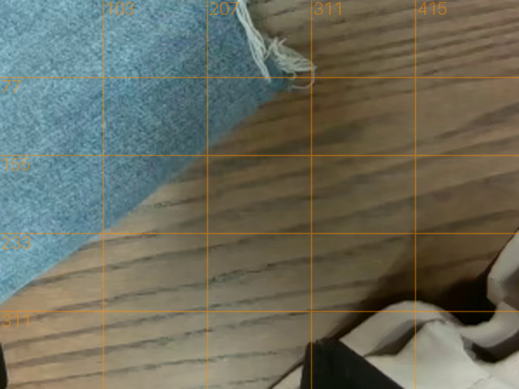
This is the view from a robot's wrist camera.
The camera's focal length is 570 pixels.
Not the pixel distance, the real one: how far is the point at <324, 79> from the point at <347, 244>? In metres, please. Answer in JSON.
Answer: {"estimate_m": 0.053}
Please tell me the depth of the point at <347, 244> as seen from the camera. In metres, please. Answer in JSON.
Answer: {"estimate_m": 0.187}
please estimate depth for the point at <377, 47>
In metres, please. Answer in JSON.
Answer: {"estimate_m": 0.170}
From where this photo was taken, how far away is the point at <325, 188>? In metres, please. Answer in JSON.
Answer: {"estimate_m": 0.182}
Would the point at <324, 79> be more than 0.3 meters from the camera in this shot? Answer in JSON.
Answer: {"estimate": false}
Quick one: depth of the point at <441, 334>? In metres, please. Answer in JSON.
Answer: {"estimate_m": 0.178}
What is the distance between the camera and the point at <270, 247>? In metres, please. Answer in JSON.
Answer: {"estimate_m": 0.188}
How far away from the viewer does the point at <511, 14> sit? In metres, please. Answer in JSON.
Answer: {"estimate_m": 0.168}
